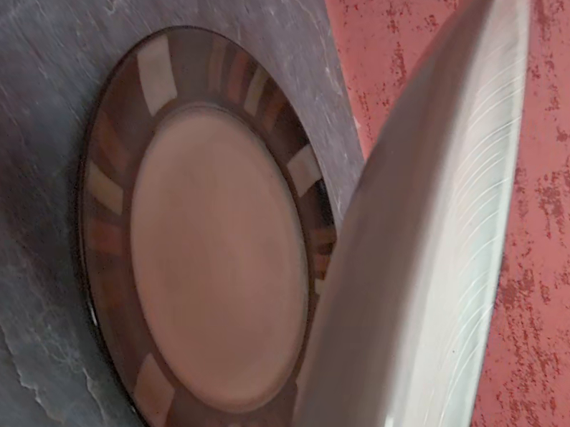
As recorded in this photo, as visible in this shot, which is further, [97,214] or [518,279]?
[518,279]

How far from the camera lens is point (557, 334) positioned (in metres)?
0.517

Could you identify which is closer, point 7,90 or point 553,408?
point 7,90

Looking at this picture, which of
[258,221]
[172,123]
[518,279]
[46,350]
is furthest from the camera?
[518,279]

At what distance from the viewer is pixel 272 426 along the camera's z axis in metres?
0.263

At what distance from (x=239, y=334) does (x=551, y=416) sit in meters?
0.475

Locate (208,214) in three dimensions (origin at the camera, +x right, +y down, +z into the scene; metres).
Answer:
(-0.041, 0.002, 0.261)

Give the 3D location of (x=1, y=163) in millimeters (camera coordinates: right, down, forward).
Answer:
(-105, -16, 185)

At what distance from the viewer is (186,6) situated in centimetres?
30.0

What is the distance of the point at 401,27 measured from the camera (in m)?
0.501

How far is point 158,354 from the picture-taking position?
8.22 inches

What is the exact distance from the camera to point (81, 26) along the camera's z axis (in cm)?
23.0

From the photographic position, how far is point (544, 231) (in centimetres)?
49.4

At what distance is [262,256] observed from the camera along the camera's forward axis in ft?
0.979

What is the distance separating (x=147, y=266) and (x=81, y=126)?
6.2cm

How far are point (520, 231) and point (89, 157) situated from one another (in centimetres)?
45.1

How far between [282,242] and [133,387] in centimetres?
15.4

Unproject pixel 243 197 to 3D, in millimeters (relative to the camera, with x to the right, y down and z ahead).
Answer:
(-24, -7, 291)

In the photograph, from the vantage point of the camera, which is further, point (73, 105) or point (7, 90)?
point (73, 105)

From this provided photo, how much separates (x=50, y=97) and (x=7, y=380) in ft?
0.353

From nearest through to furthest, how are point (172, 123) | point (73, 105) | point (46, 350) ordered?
point (46, 350) → point (73, 105) → point (172, 123)

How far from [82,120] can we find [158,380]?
0.110 m

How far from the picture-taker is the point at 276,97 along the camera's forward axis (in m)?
0.324
